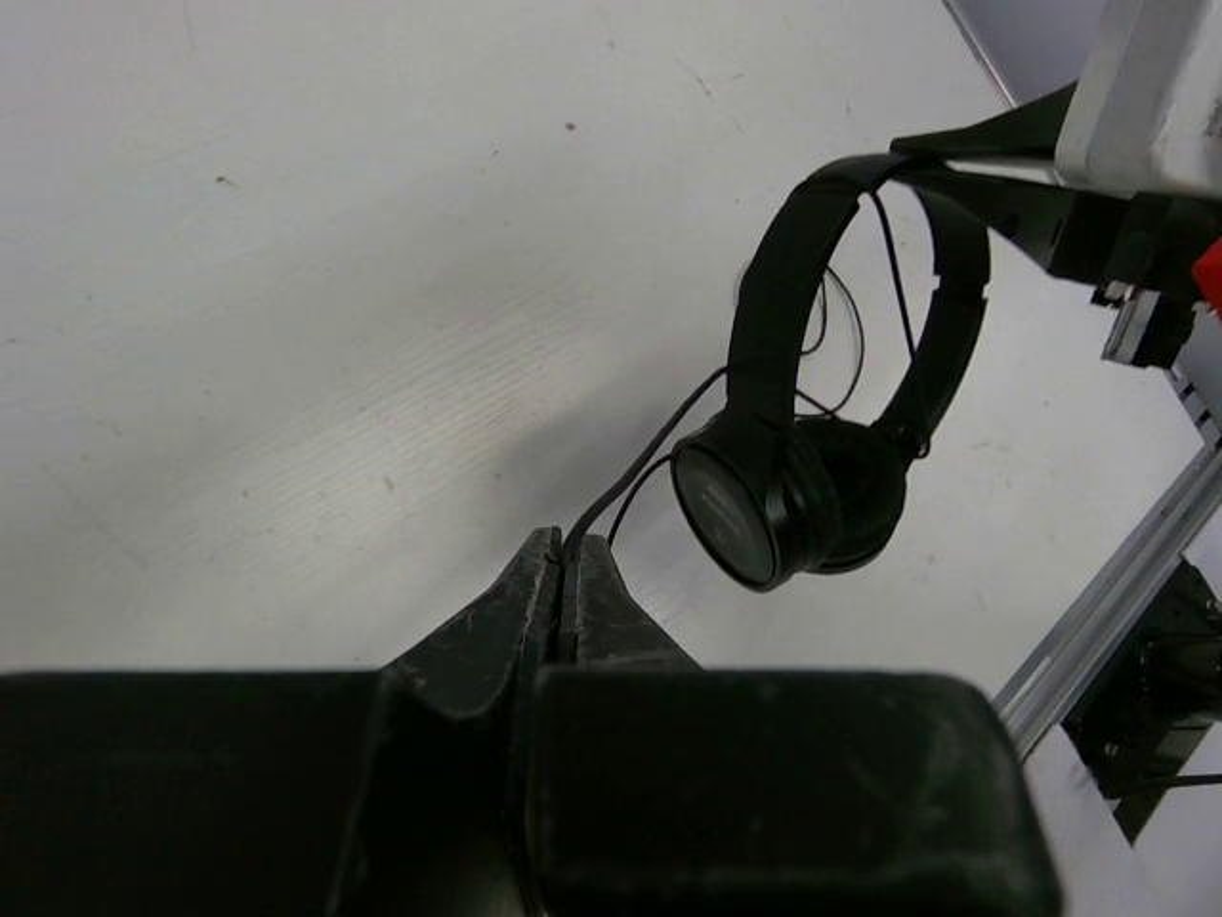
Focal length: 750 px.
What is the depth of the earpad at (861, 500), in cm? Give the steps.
Real size ≈ 6.2 cm
Edges: (845, 420), (873, 557)
Apparent size = √((873 - 845)² + (557 - 420)²) = 140 px
Distance = focal length · real size / apparent size = 750 · 6.2 / 140 = 33.2 cm
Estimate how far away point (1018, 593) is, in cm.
54.8
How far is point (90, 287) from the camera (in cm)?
35.6
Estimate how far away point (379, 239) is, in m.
0.413
